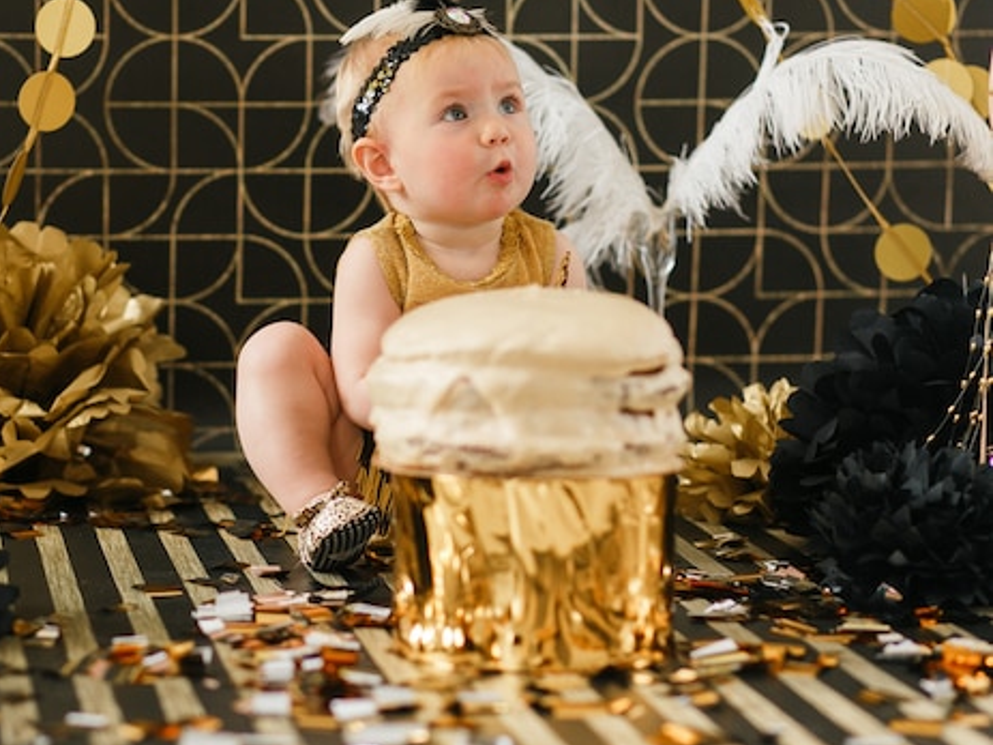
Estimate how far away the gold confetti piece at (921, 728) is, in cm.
119.6
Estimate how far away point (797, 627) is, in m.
1.408
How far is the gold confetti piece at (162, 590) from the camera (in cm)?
149.7
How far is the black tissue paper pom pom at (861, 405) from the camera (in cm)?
166.9
